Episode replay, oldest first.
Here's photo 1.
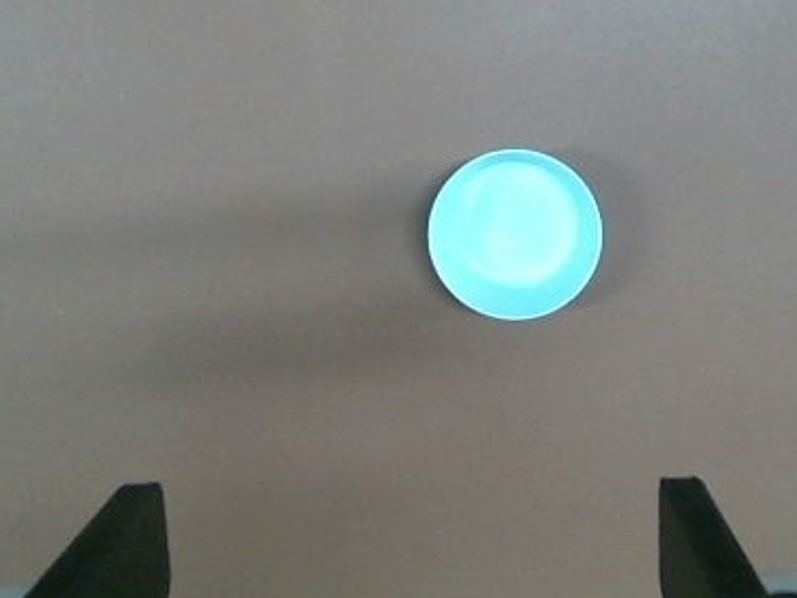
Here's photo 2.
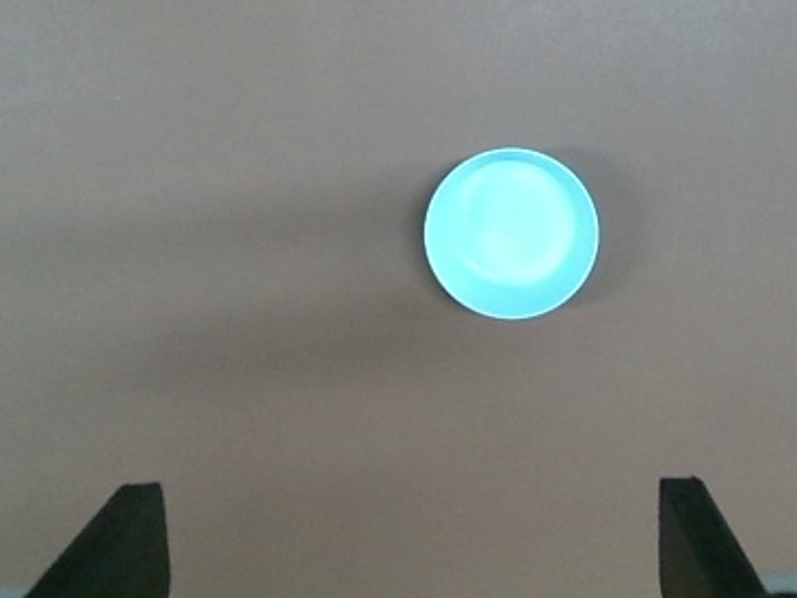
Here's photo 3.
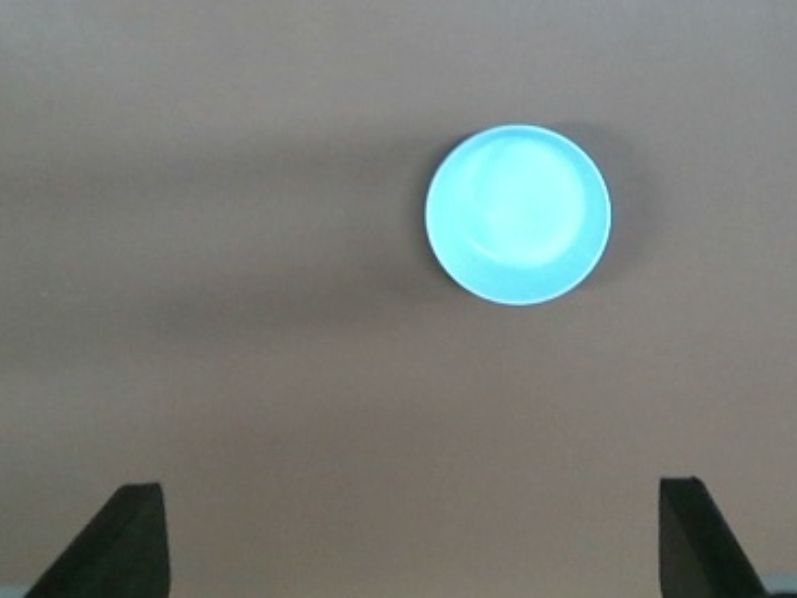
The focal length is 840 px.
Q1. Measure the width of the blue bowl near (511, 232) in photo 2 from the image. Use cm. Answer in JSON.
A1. {"estimate_cm": 12.6}

